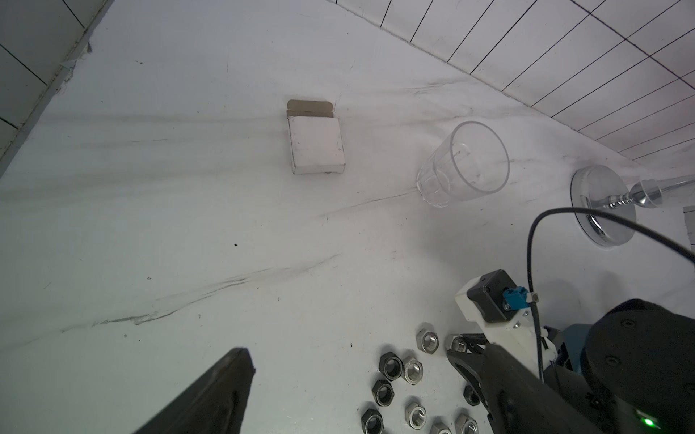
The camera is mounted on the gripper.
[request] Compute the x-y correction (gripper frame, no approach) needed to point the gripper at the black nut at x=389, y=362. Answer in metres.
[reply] 0.038 right, 0.176 down
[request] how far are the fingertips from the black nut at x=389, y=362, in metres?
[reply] 0.215
